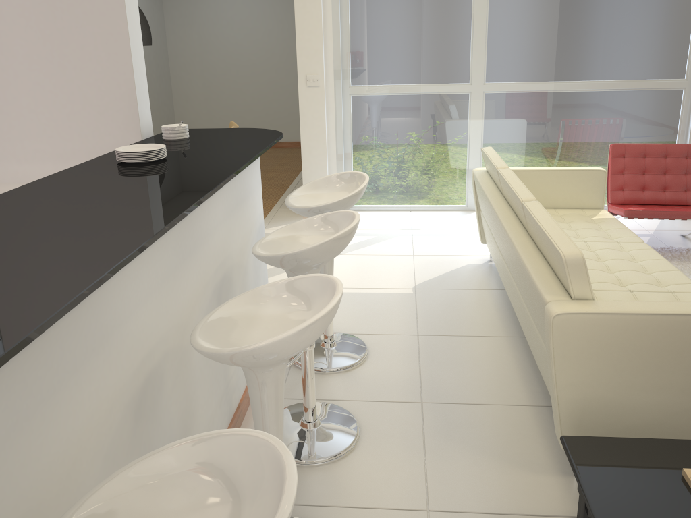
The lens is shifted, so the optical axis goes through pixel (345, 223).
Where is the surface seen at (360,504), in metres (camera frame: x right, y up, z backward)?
(0.06, -1.07, -2.26)

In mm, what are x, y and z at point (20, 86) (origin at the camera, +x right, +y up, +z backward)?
(-1716, 724, -3155)

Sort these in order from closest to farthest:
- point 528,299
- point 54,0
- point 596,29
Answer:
point 528,299 → point 54,0 → point 596,29

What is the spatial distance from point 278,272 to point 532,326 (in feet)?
7.52

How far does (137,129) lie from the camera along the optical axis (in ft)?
10.4

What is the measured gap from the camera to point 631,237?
3.83 m

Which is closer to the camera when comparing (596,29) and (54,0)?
(54,0)

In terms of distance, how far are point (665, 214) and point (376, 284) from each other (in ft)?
7.42

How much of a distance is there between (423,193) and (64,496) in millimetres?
5077

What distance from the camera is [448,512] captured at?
2213 mm

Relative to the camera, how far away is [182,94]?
33.2 ft

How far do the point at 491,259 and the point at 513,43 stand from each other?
2.22 m

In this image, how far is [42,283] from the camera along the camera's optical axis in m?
1.25

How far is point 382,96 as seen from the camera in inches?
231

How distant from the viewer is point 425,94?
5822 millimetres

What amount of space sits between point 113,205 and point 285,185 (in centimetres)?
560

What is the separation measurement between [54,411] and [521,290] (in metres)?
2.21

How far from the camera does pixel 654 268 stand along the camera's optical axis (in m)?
3.32

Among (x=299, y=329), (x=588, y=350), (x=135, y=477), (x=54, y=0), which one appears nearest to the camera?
(x=135, y=477)

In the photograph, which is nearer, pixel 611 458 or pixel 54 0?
pixel 611 458

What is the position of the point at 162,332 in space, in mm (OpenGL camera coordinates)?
(-574, -343, -1878)

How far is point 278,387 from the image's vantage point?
5.72 feet

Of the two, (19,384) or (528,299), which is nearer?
(19,384)
